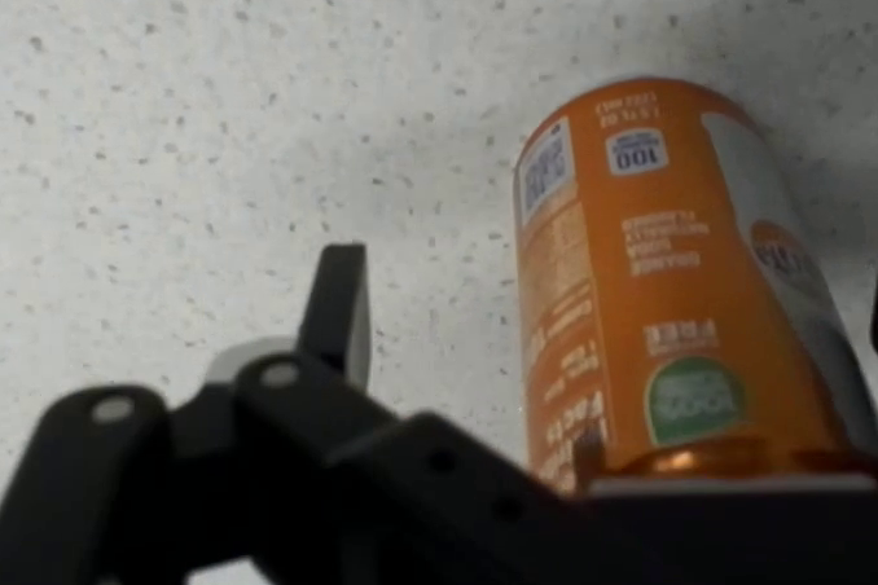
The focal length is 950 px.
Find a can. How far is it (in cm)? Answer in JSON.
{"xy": [690, 370], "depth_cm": 13.7}
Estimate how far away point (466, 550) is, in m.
0.078
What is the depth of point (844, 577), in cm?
8.2
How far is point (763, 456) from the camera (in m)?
0.126
